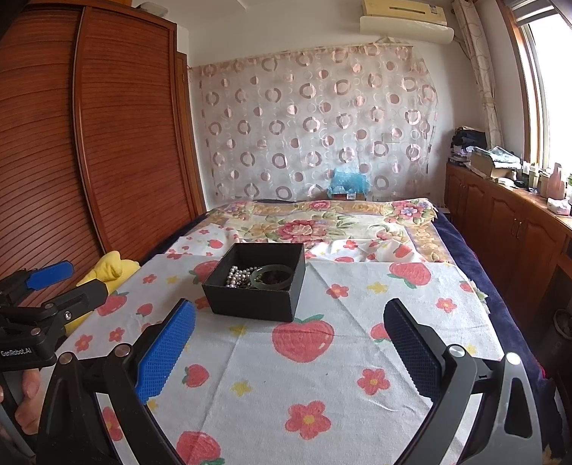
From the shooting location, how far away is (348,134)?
75.38 inches

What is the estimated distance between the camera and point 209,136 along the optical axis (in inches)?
84.90

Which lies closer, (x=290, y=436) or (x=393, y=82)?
(x=290, y=436)

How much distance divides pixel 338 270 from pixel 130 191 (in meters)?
1.024

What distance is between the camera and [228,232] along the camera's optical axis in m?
1.203

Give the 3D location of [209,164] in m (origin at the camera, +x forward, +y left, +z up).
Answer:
(2.283, 0.806, 0.715)

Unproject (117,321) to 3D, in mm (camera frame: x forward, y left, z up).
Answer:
(310, 300, -156)

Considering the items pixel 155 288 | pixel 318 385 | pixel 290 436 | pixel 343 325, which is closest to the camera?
pixel 290 436

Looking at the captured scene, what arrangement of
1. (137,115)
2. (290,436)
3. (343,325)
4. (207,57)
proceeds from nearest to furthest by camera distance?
1. (290,436)
2. (343,325)
3. (137,115)
4. (207,57)

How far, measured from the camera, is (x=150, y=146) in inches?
40.30

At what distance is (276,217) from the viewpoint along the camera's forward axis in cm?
142.2

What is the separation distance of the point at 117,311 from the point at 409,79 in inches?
93.40

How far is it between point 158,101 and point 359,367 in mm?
1441

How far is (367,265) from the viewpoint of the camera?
0.403 metres

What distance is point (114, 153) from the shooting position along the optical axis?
800 mm

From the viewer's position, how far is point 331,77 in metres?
1.700

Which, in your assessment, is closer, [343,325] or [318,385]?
[318,385]

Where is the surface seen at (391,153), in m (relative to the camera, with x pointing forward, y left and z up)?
(1.863, -0.946, 0.713)

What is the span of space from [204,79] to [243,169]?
1.074m

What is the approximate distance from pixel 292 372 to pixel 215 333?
0.406 feet

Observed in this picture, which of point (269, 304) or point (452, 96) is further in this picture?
point (452, 96)

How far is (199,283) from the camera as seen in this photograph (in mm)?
407

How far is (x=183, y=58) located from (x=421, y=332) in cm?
268.0
